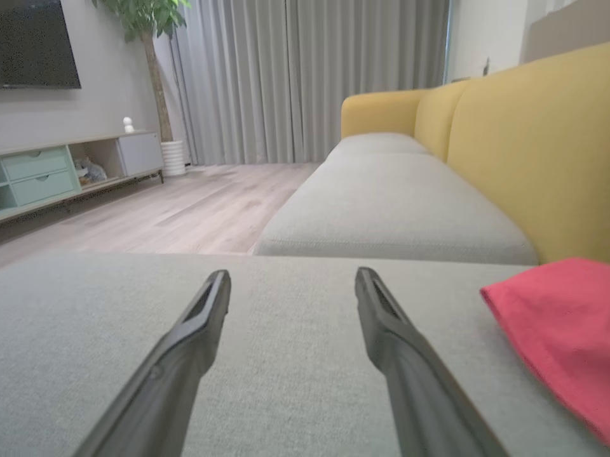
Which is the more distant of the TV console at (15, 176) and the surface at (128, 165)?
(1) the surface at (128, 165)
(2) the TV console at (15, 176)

(1) the surface at (128, 165)

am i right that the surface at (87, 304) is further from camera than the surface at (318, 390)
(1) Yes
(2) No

(1) Yes

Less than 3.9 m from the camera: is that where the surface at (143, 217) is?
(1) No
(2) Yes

(2) Yes

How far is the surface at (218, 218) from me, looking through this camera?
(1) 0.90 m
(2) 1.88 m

(2) 1.88 m

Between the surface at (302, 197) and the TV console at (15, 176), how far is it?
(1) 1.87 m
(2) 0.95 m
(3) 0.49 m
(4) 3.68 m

(1) 1.87 m

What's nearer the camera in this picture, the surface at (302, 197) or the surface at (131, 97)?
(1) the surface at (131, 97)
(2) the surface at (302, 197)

(2) the surface at (302, 197)

